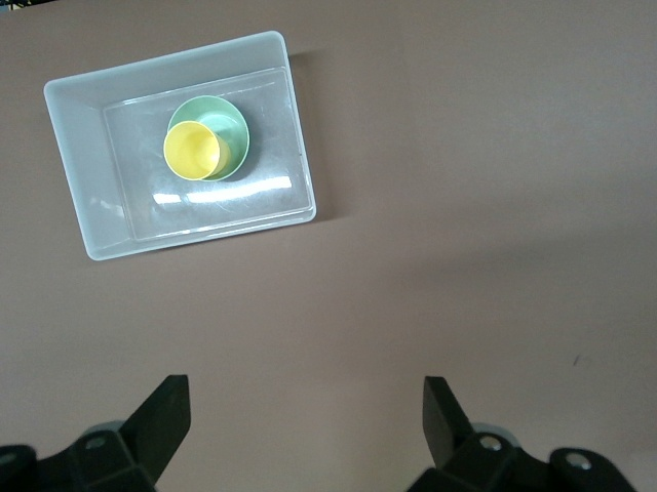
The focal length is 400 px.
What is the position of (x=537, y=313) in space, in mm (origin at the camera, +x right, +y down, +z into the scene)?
(322, 98, 620)

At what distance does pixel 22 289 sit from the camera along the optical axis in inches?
25.65

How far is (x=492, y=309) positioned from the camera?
2.041 ft

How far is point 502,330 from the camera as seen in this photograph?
62.6 centimetres

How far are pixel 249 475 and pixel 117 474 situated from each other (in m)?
0.688

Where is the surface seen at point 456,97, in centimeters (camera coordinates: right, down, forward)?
(18.3, -22.4, 58.2)

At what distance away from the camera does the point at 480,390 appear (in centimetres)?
64.1

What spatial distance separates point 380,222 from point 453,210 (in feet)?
0.367

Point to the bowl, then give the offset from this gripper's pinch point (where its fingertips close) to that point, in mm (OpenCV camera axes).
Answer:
(231, 128), offset (-142, -247, 438)

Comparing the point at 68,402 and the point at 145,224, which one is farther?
the point at 68,402

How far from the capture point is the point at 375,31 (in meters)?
0.574

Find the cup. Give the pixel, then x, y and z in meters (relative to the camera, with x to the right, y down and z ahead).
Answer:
(194, 151), at (-0.187, -0.135, 0.539)

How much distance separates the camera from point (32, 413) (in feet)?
2.234

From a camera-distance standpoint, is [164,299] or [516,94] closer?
[516,94]

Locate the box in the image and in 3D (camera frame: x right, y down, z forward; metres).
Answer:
(77,153), at (-0.352, -0.135, 0.545)

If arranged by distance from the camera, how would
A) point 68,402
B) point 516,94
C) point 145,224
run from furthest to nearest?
1. point 68,402
2. point 145,224
3. point 516,94

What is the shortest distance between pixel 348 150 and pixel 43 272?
0.533 metres

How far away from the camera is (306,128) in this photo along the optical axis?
0.598 metres

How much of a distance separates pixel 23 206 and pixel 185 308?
1.004 ft

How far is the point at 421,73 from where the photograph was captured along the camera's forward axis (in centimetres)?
57.9
